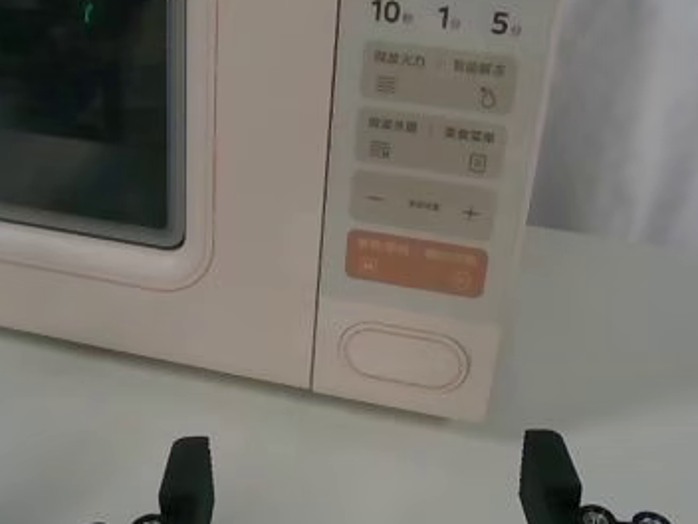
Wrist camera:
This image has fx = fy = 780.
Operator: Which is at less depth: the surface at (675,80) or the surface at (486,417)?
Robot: The surface at (486,417)
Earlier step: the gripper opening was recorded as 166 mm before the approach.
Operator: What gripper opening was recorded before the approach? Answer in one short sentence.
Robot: The recorded gripper opening was 166 mm.
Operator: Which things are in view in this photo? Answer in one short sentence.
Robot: A pale pink microwave on a white surface, two black gripper fingers and a whitish-grey backdrop are in view.
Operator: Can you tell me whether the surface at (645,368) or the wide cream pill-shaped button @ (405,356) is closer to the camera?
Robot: The wide cream pill-shaped button @ (405,356)
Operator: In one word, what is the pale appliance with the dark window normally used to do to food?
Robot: Heat
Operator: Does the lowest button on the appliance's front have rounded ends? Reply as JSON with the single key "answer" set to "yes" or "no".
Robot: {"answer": "yes"}
